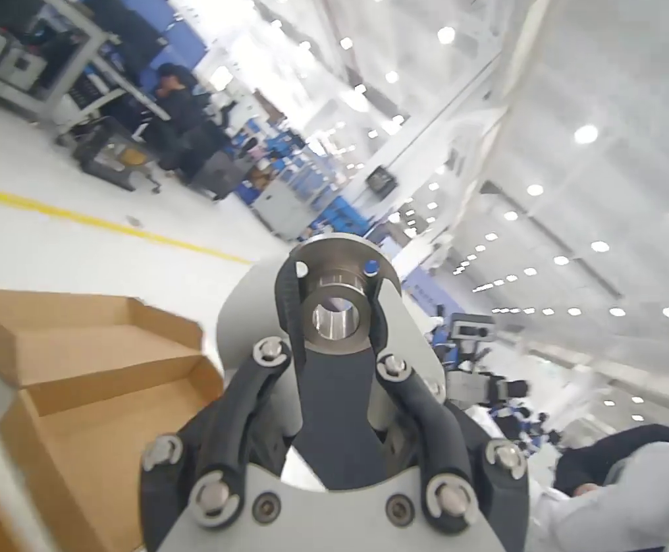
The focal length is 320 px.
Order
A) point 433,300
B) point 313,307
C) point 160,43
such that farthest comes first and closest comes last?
point 433,300 → point 160,43 → point 313,307

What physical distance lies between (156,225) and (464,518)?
3324 mm

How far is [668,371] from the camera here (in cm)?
570.1

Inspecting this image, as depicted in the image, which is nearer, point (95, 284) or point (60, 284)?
point (60, 284)

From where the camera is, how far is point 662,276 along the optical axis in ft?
16.20

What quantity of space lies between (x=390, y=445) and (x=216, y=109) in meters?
4.76

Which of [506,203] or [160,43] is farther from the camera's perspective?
[506,203]

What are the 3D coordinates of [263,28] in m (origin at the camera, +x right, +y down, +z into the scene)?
(-1.566, -5.416, 6.859)

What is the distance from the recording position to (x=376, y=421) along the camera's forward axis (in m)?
0.09

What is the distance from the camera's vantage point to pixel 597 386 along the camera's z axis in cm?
679.4

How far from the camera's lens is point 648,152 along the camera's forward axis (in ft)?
12.22

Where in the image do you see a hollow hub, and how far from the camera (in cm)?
(332,321), 14.0 cm

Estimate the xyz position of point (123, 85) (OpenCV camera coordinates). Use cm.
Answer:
(-178.8, -161.7, 260.6)

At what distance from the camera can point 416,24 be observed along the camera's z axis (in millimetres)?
4999

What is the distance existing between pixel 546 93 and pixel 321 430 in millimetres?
5389

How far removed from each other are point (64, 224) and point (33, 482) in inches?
85.22

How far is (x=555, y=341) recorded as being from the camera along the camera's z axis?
7.72m

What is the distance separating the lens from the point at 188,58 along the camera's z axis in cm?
450.7
